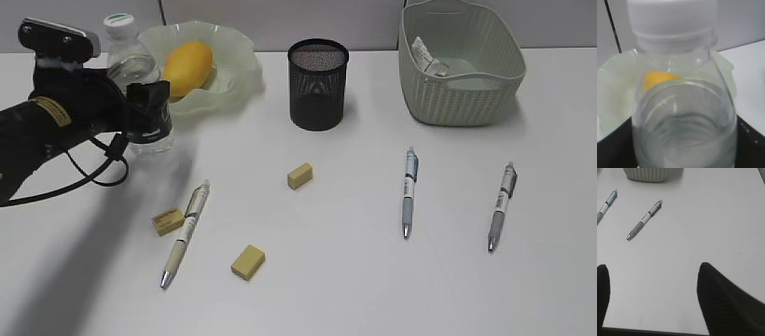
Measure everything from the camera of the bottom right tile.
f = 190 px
The basket at x=650, y=168 is at a depth of fifty centimetres.
Aligning the claw with the basket at x=650, y=168 in the gripper's own frame takes zero centimetres to the left and three centimetres up.
